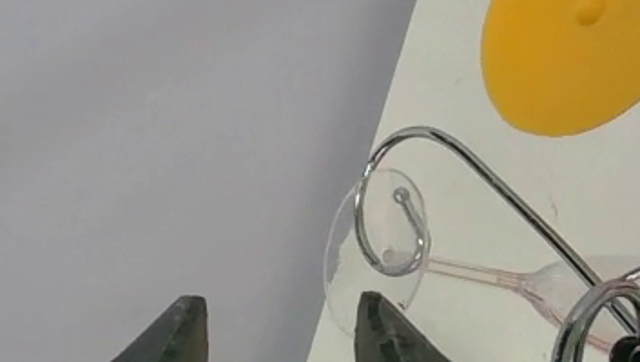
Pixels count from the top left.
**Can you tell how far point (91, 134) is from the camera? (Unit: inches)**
Point (91, 134) sits about 28.7 inches away.

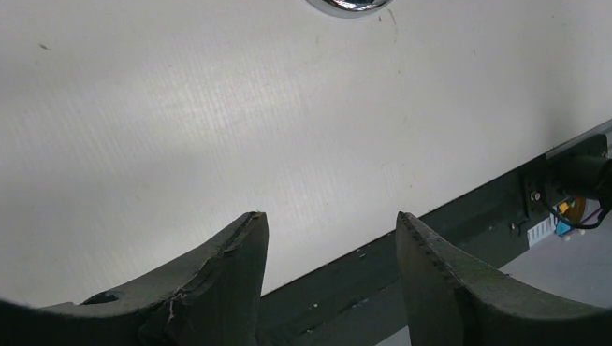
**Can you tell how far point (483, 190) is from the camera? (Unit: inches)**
Point (483, 190) sits about 20.7 inches away.

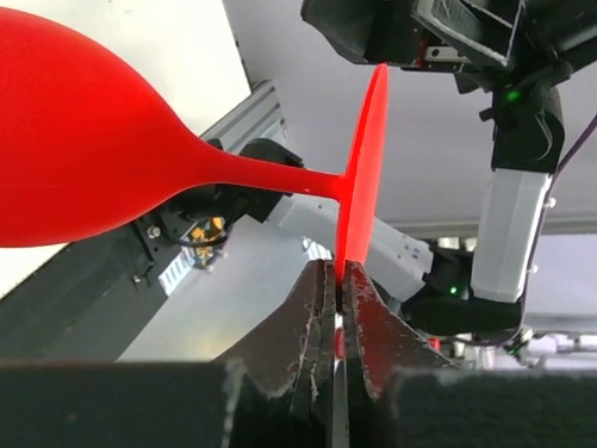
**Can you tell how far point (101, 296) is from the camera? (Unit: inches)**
Point (101, 296) sits about 21.1 inches away.

